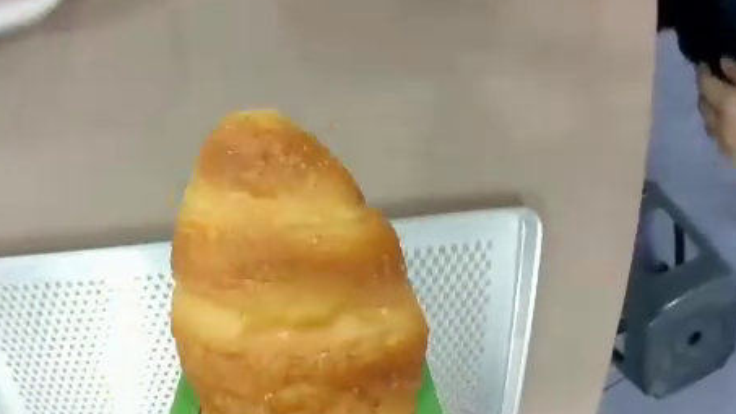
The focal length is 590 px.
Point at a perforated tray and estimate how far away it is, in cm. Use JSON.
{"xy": [64, 338], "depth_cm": 38.1}
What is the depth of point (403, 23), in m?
0.311
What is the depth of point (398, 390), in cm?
10.9
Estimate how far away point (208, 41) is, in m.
0.310
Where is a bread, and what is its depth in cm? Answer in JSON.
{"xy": [298, 325], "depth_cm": 10.2}
